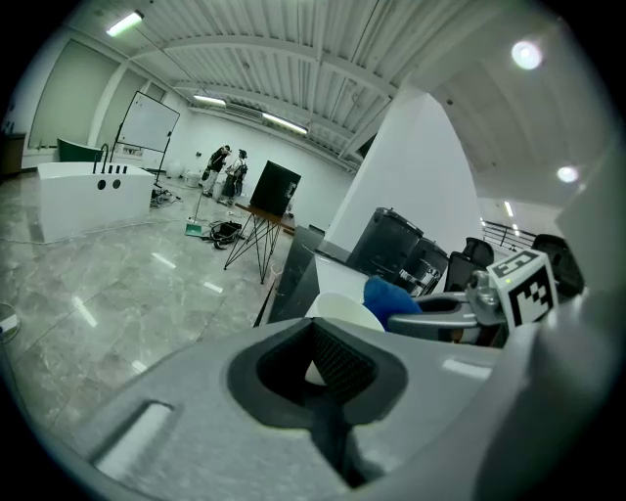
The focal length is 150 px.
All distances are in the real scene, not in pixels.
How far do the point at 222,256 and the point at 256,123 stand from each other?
428.6 cm

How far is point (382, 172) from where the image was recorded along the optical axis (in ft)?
3.84

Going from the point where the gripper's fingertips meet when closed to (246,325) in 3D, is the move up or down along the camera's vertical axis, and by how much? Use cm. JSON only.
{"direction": "down", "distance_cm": 58.0}

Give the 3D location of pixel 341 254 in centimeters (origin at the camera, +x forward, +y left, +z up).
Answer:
(76.2, -15.3, -3.5)

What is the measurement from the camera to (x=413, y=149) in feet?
4.26

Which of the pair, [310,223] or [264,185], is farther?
[310,223]

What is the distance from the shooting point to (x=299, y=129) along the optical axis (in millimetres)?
3124

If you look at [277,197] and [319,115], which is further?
[319,115]

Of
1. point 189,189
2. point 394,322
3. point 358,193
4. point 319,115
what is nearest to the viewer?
point 394,322

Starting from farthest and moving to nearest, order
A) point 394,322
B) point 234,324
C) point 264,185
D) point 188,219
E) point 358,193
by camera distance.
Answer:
point 188,219
point 264,185
point 358,193
point 234,324
point 394,322

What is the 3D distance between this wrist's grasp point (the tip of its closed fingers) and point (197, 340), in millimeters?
1136

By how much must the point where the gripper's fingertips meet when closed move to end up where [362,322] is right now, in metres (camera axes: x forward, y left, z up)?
(0.035, -0.046, -0.027)

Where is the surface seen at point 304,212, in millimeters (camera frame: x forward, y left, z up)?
(4472, 247, 1096)

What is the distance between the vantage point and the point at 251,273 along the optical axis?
68.03 inches

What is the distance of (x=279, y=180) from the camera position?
1445 millimetres

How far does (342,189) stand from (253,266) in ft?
12.05

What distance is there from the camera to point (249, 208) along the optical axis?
1.38m

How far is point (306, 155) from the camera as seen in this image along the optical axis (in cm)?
406.9

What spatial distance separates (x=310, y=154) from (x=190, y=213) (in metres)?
3.63

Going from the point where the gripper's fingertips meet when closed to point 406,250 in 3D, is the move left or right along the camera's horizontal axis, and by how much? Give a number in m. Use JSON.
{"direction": "right", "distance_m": 1.047}

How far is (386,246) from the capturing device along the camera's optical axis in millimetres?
1457

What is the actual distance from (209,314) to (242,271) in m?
0.74

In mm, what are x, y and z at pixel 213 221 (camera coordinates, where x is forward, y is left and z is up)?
(2442, 1850, 499)

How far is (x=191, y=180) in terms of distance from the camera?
11.161 feet

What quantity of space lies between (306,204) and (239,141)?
2937 mm

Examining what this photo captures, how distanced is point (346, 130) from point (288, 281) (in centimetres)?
383.1

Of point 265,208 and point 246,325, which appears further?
point 265,208
